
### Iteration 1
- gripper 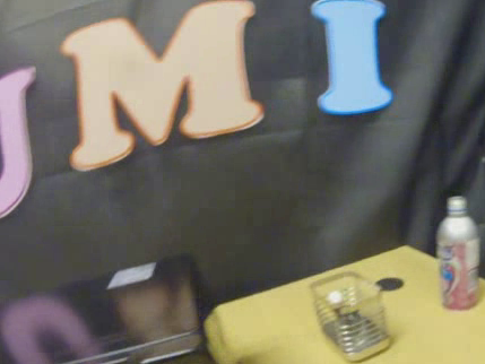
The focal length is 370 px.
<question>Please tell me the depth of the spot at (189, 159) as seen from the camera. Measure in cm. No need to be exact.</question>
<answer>About 69 cm</answer>
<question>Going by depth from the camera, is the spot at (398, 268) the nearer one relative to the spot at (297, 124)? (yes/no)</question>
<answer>Yes</answer>
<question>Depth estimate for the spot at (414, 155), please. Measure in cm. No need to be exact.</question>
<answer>About 78 cm</answer>

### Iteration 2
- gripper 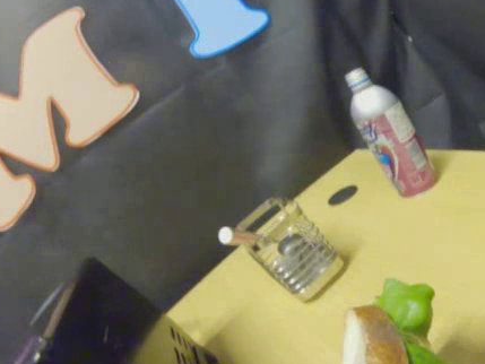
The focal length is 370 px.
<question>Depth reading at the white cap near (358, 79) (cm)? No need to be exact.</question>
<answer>About 41 cm</answer>
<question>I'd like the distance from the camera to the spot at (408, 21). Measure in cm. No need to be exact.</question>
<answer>About 78 cm</answer>

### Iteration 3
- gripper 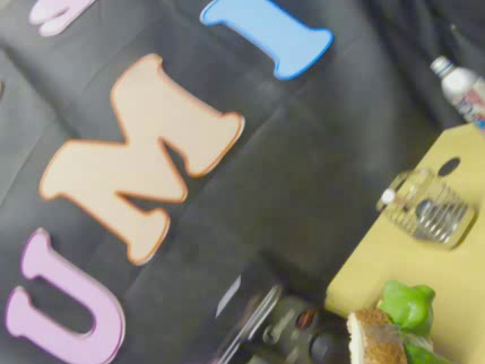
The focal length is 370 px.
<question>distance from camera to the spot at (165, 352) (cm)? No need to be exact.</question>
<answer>About 70 cm</answer>
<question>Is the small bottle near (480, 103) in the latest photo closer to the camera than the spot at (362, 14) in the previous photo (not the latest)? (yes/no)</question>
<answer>Yes</answer>
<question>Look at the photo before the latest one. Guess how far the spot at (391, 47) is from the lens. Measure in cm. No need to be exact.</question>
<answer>About 81 cm</answer>
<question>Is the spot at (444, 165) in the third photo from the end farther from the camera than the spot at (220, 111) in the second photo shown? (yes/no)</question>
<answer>Yes</answer>
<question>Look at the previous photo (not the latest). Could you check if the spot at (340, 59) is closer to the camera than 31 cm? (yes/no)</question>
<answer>No</answer>
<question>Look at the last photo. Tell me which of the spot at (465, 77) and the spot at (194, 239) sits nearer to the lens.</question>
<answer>The spot at (465, 77)</answer>
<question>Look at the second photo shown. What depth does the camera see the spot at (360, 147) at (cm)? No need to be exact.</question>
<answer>About 78 cm</answer>
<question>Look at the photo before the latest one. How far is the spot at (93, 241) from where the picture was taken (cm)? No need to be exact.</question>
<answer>About 64 cm</answer>
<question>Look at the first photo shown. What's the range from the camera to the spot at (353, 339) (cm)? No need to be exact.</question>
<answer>About 39 cm</answer>
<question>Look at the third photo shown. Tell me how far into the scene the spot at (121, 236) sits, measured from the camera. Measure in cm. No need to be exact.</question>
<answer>About 70 cm</answer>
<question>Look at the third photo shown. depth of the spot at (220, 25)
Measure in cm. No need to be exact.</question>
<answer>About 76 cm</answer>
